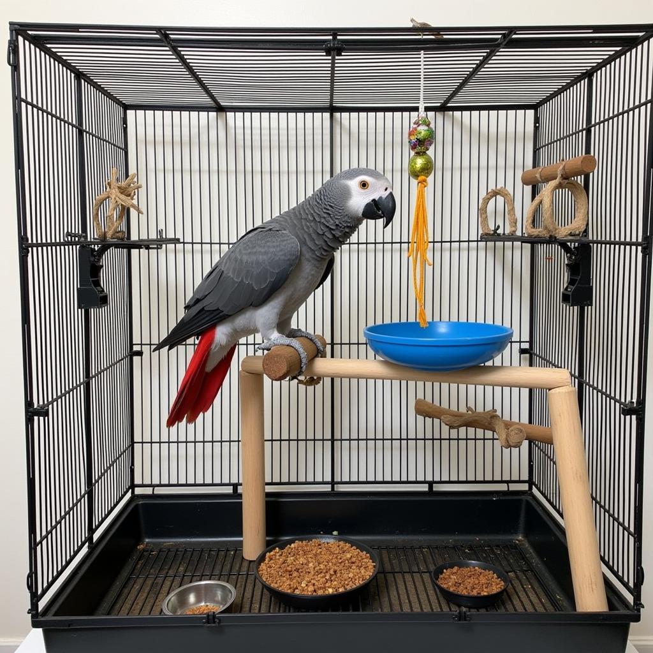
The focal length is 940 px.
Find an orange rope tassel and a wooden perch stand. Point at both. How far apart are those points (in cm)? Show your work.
Orange rope tassel: pixel (419, 247), depth: about 98.3 cm
Wooden perch stand: pixel (472, 375), depth: about 99.8 cm
Offset across the image: about 14.7 cm
Depth offset = 99.8 - 98.3 = 1.5 cm
Distance = sqrt(offset across the image^2 + depth offset^2) = sqrt(14.7^2 + 1.5^2) = 14.8 cm
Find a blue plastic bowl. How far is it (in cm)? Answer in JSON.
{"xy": [437, 343], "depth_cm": 94.4}
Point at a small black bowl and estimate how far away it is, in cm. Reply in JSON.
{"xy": [317, 597], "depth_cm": 100.9}
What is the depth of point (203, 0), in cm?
125.3
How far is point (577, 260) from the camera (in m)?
1.04
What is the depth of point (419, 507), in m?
1.25
